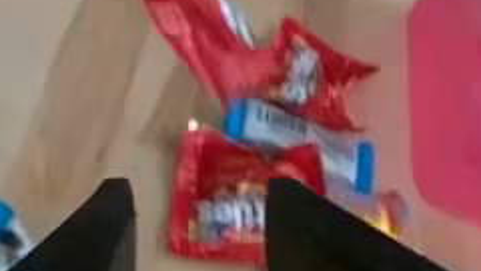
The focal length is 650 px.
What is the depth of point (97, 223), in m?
0.083
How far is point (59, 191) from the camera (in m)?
0.305
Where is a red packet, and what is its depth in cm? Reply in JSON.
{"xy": [235, 197], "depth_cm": 31.9}
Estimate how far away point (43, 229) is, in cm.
29.2
